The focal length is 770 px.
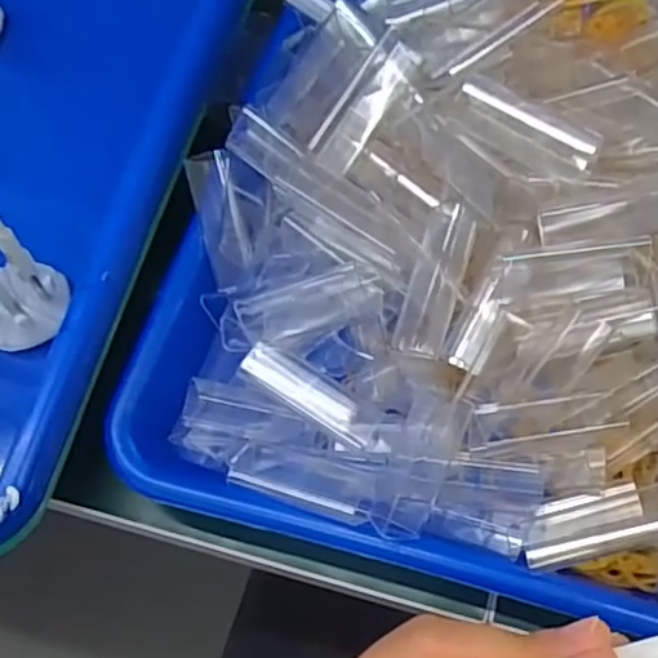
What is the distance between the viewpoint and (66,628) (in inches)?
50.83

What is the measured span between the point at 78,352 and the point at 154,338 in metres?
0.03

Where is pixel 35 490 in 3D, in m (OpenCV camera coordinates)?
(-0.107, 0.061, 0.289)

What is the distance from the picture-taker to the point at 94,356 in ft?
1.04

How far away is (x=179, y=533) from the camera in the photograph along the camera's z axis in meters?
0.31

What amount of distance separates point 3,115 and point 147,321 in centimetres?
16.8

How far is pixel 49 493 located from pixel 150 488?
0.125 feet

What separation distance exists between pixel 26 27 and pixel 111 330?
0.615ft

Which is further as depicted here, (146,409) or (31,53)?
(31,53)

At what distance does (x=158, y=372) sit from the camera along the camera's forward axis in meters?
0.32

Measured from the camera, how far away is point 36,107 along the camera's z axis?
43.6 centimetres

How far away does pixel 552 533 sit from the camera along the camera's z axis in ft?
0.93

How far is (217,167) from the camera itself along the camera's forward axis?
330 mm

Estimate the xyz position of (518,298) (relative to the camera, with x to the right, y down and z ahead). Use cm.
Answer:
(7.4, -1.0, 29.8)

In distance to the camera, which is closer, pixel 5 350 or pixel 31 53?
pixel 5 350

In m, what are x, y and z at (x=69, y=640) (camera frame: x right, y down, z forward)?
(-0.441, 0.536, 1.293)

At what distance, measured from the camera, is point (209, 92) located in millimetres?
377

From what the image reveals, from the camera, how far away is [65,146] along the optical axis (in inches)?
17.67

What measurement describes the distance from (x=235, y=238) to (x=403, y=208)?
70 millimetres

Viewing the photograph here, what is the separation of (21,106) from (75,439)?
0.21 meters
